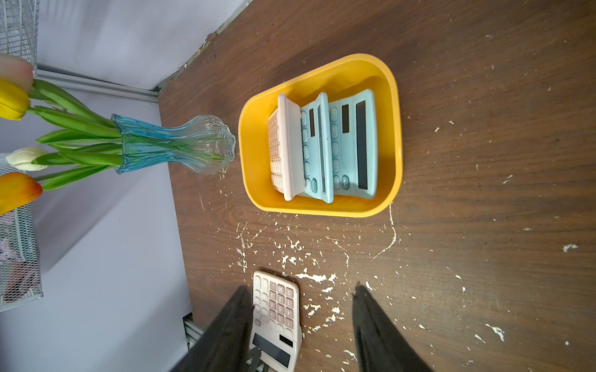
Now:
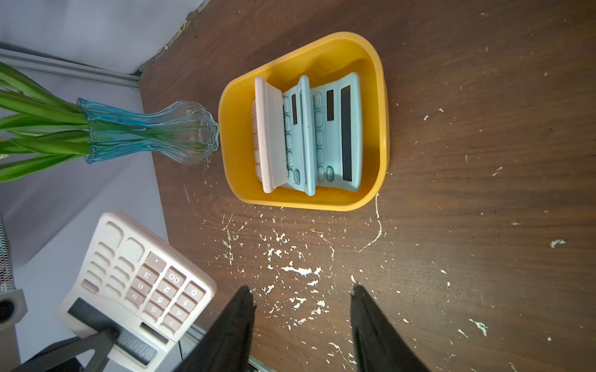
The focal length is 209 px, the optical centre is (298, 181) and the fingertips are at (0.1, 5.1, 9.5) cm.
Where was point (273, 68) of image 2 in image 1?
[292, 86]
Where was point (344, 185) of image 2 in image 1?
[360, 193]
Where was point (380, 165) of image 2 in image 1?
[396, 174]
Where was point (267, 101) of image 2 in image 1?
[288, 115]
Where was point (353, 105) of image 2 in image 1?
[368, 118]
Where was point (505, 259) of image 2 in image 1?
[519, 264]
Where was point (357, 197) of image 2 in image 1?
[373, 204]
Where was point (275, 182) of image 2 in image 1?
[294, 190]
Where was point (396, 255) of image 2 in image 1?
[410, 261]
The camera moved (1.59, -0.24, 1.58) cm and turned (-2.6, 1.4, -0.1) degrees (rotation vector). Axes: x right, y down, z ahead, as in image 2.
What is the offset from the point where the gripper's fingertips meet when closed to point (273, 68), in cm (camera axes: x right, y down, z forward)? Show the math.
In image 1: (292, 86)
Lens distortion: small
Without the rotation = (292, 86) rotated by (2.6, -1.4, 0.1) degrees = (287, 74)
Shift in x = 287 - 273 = 14 px
Pixels from centre = 287 - 298 = -11 px
Depth = (focal length * move right - pixels from centre * move ahead) / shift = (209 * 1.59 - (-11) * 1.58) / 14 = (332.31 - (-17.38)) / 14 = 349.69 / 14 = 25.0 cm
Right of the camera ~ -3.1 cm
Down from the camera ~ -12.6 cm
Offset = (right, down, depth) - fingertips = (-3.1, -12.6, 25.0) - (0.1, 5.1, 9.5) = (-3.2, -17.7, 15.5) cm
Between the fingers? no
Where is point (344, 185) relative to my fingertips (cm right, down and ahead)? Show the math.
In image 1: (360, 193)
Lens distortion: small
Without the rotation = (360, 193) rotated by (2.6, -1.4, 0.1) degrees = (354, 184)
Shift in x = 354 - 344 = 10 px
Pixels from centre = 354 - 298 = 56 px
Depth = (focal length * move right - pixels from centre * move ahead) / shift = (209 * 1.59 - 56 * 1.58) / 10 = (332.31 - 88.48) / 10 = 243.83 / 10 = 24.4 cm
Right of the camera = (x - centre x) * depth / focal length = (344 - 298) * 24.4 / 209 = 5.4 cm
Down from the camera = (y - centre y) * depth / focal length = (185 - 181) * 24.4 / 209 = 0.5 cm
Offset = (right, down, depth) - fingertips = (5.4, 0.5, 24.4) - (0.1, 5.1, 9.5) = (5.3, -4.6, 14.9) cm
Between the fingers? no
